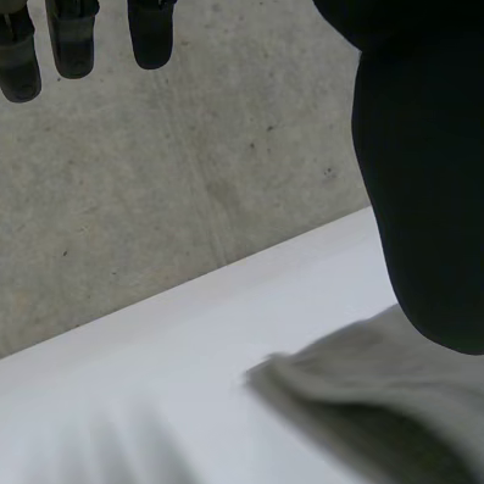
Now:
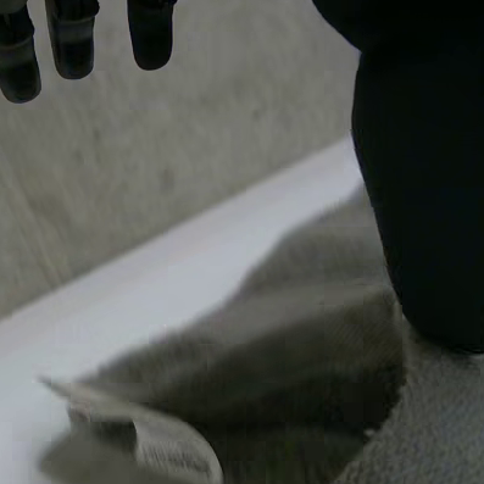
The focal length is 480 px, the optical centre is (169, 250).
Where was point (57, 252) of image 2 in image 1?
[226, 233]
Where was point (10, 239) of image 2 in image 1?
[187, 217]
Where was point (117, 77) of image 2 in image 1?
[294, 75]
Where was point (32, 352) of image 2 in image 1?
[213, 316]
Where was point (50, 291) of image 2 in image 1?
[216, 267]
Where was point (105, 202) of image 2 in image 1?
[271, 191]
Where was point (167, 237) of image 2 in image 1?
[326, 228]
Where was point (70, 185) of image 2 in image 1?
[242, 173]
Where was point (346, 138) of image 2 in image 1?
out of view
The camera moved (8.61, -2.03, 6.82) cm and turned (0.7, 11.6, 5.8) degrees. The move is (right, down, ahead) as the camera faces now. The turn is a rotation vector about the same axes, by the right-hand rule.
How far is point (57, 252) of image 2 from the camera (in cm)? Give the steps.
Match in image 1: (226, 233)
Lens distortion: small
With the camera's turn undone = (226, 233) rotated by (-0.7, -11.6, -5.8) degrees = (127, 238)
Disparity in x = 127 - 57 = 70 px
Pixels from centre = 127 - 169 = -42 px
Depth = (focal length * move right - pixels from centre * move ahead) / disparity = (480 * 8.61 - (-42) * 6.82) / 70 = (4132.8 - (-286.44)) / 70 = 4419.24 / 70 = 63.1 cm
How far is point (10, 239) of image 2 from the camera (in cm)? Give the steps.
Match in image 1: (187, 217)
Lens distortion: small
With the camera's turn undone = (187, 217) rotated by (-0.7, -11.6, -5.8) degrees = (86, 226)
Disparity in x = 86 - 10 = 76 px
Pixels from centre = 86 - 169 = -83 px
Depth = (focal length * move right - pixels from centre * move ahead) / disparity = (480 * 8.61 - (-83) * 6.82) / 76 = (4132.8 - (-566.06)) / 76 = 4698.86 / 76 = 61.8 cm
